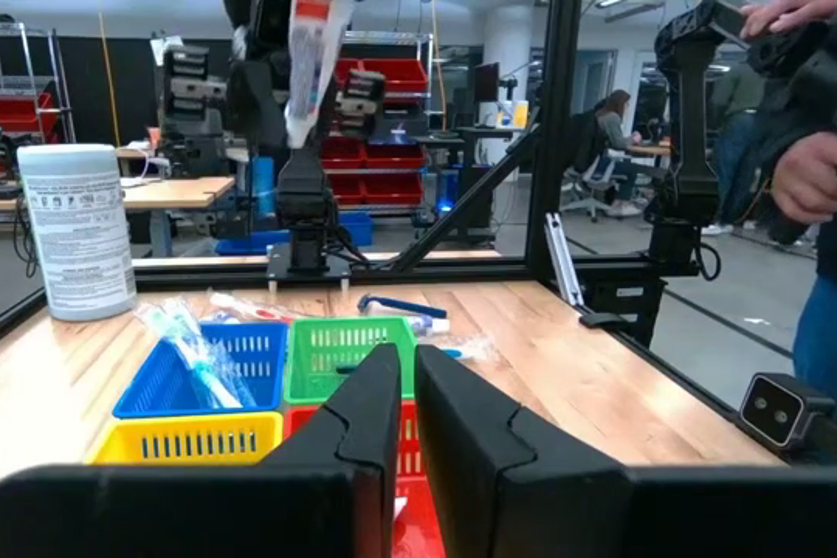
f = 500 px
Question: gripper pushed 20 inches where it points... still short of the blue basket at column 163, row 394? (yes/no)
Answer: No.

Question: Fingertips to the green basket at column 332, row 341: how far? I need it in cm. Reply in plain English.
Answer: The separation between the fingertips and the green basket at column 332, row 341 measures 39.0 centimeters.

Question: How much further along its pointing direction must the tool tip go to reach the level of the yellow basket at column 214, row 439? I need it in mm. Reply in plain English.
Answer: For the fingertips to be even with the yellow basket at column 214, row 439, the arm must advance 181 millimeters.

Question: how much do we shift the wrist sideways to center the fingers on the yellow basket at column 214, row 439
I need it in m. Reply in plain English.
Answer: In the left-right direction, the yellow basket at column 214, row 439 is displaced from the claw by 0.109 meters to the left.

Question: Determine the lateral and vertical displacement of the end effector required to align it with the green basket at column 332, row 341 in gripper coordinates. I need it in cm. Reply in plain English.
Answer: To center the green basket at column 332, row 341 on the tool axis, the gripper moves 4.1 centimeters to the left and 16.6 centimeters down.

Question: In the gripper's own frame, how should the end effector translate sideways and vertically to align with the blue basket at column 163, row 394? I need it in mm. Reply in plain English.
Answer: Aligning the claw with the blue basket at column 163, row 394 in the gripper's own frame takes 170 millimeters to the left and 163 millimeters down.

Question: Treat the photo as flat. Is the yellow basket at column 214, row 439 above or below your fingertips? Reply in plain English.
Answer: The yellow basket at column 214, row 439 appears below the fingertips in the photo.

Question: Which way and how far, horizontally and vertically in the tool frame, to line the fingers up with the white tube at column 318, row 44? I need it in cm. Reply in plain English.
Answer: To line the gripper up with the white tube at column 318, row 44 in its own frame, it should move 3.8 centimeters to the left and 8.9 centimeters up.

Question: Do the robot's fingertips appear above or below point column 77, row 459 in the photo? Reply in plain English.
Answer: The robot's fingertips appear above point column 77, row 459 in the photo.

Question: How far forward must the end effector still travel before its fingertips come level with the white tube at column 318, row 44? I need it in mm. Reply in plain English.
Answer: For the fingertips to be even with the white tube at column 318, row 44, the arm must advance 240 millimeters.

